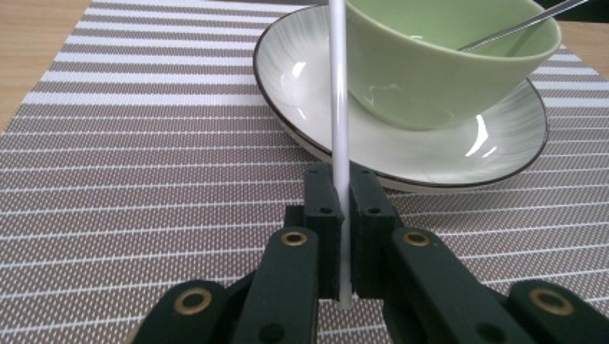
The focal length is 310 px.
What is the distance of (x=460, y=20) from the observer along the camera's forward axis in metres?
0.208

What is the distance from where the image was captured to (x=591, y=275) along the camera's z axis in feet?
0.509

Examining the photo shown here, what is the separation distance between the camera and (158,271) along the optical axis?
13.3 cm

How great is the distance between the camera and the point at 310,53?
228mm

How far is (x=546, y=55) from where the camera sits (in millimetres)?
136

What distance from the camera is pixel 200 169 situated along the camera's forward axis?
0.554ft

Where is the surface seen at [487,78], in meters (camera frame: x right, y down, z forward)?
(0.081, -0.042, 0.138)

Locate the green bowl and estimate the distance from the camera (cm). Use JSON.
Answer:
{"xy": [431, 70], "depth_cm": 13.8}

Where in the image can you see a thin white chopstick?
[341,108]

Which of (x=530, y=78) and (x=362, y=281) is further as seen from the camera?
(x=530, y=78)

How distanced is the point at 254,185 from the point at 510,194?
5.87 inches

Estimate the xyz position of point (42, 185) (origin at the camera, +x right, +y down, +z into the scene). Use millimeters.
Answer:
(-130, 7, 152)

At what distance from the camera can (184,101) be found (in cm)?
20.1

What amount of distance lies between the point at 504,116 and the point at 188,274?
0.684 ft

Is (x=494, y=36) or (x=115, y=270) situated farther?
(x=494, y=36)

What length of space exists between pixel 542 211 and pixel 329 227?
0.538ft

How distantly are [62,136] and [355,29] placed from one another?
0.168m

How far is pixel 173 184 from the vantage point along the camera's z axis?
0.161 metres

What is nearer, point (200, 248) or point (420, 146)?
point (200, 248)
